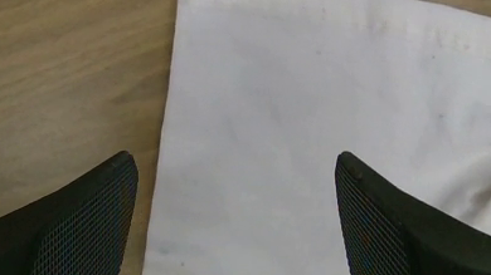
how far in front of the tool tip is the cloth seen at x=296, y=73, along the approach 8.7 cm
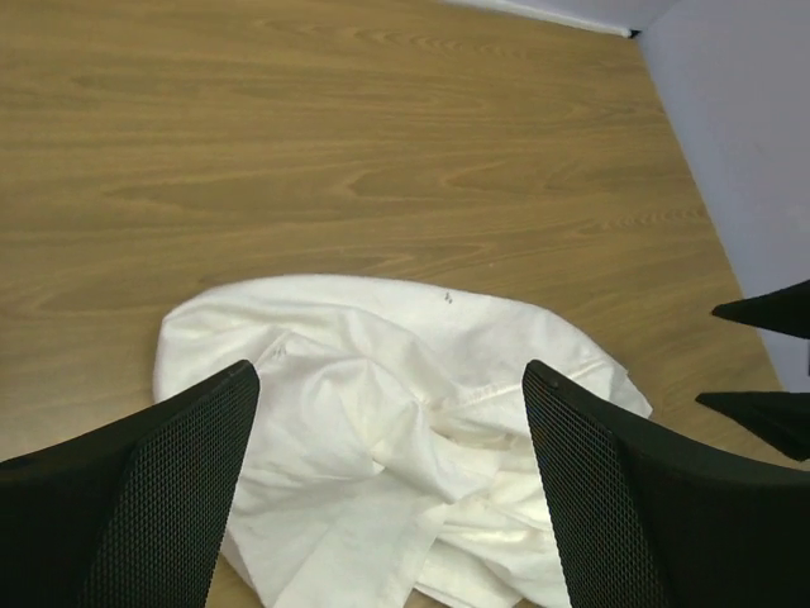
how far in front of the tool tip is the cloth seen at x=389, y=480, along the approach 5.0 cm
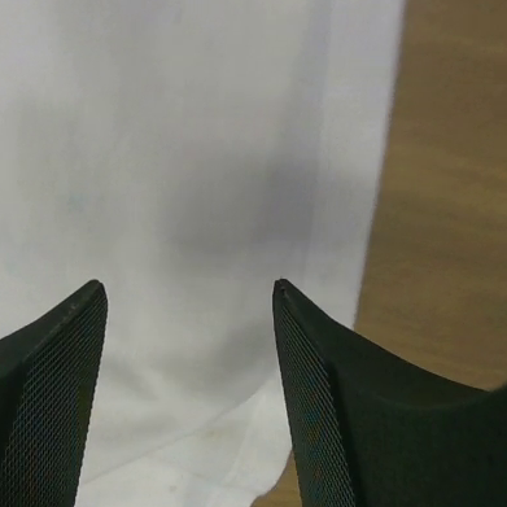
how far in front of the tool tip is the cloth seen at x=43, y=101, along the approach 5.0 cm
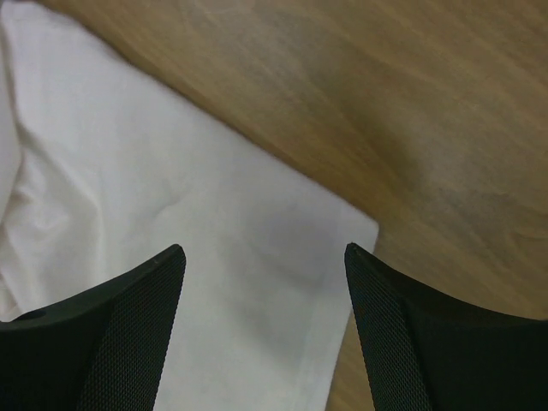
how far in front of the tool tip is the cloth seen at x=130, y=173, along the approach 6.8 cm
